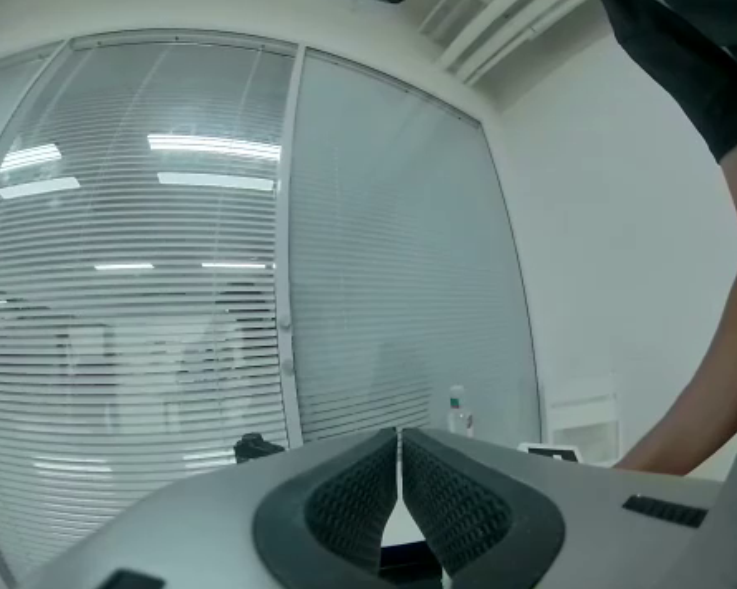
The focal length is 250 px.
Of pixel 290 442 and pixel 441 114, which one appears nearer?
pixel 290 442

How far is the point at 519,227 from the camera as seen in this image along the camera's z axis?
118.2 centimetres

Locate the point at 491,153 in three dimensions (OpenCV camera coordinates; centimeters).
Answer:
(69.4, -84.1, 126.0)

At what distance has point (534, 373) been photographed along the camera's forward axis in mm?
1033

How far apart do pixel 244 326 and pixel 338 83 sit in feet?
3.50

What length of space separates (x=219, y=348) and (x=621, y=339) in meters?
1.43

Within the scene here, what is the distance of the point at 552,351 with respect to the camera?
3.289ft

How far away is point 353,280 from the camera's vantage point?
29.50 inches

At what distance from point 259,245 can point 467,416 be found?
2.429ft

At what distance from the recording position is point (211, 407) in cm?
51.8

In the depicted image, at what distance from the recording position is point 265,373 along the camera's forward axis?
58.8cm

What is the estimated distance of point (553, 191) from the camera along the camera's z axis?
1.02 m

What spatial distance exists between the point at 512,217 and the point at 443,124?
0.62m

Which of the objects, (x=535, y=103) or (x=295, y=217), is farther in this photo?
(x=535, y=103)

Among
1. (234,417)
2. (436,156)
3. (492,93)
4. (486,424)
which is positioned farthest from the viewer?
(492,93)

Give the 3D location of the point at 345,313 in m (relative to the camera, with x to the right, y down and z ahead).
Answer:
(-0.067, 0.054, 0.714)

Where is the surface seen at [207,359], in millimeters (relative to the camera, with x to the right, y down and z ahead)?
(-389, 151, 544)

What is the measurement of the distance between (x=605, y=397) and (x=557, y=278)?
0.60 metres

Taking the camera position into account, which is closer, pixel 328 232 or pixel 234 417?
pixel 234 417

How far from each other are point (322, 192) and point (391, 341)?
1.702ft

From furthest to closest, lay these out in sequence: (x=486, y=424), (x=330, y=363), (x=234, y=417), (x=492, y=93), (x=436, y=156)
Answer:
1. (x=492, y=93)
2. (x=436, y=156)
3. (x=486, y=424)
4. (x=330, y=363)
5. (x=234, y=417)

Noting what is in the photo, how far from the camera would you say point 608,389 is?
2.473 ft

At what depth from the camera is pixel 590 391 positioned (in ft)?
2.70
